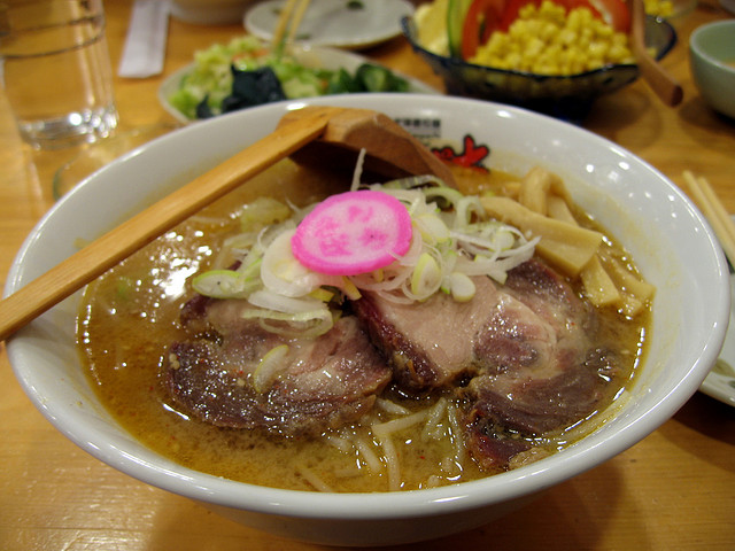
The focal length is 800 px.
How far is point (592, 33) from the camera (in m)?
0.42
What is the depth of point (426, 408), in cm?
25.8
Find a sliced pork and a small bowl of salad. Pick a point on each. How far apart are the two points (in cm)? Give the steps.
Sliced pork: pixel (498, 356), depth ≈ 26.0 cm
Small bowl of salad: pixel (271, 77), depth ≈ 45.3 cm
Offset across the image ≈ 17.0 cm
Depth offset = 45.3 − 26.0 = 19.3 cm
Total distance = √(offset across the image² + depth offset²) = √(17.0² + 19.3²) = 25.7 cm
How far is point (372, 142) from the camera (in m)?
0.30
